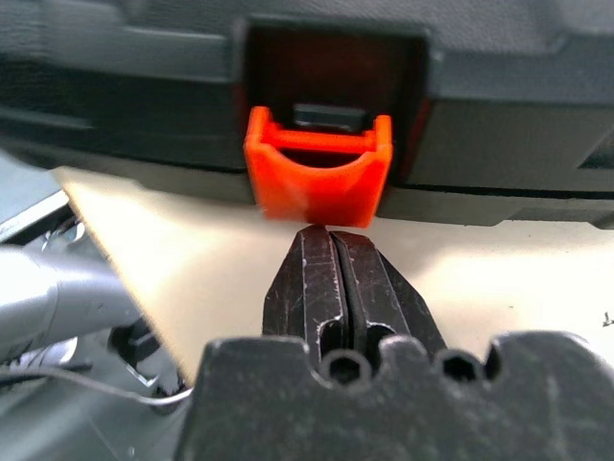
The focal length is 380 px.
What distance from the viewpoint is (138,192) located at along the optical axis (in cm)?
13.3

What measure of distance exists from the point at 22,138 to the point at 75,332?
0.338 m

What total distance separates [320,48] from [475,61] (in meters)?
0.028

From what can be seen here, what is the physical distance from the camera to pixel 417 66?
7.0 centimetres

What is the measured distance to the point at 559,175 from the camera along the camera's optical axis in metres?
0.083

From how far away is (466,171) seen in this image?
83 mm

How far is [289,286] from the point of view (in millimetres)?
72

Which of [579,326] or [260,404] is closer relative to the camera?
[260,404]

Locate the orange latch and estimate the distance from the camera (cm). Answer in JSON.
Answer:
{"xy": [318, 178], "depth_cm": 7.3}

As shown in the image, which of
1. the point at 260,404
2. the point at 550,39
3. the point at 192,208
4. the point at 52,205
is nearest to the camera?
the point at 260,404

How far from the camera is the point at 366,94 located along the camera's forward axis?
0.077 metres

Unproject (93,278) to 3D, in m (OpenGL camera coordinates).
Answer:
(-0.210, -0.052, -0.379)

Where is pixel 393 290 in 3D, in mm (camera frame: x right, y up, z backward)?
(17, -12, -70)

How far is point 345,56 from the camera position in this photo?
71 millimetres

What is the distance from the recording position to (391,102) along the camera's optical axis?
7.7cm

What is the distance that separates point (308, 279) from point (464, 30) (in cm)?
5.3

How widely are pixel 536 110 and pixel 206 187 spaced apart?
0.259ft

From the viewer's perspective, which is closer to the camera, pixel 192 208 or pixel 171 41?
pixel 171 41
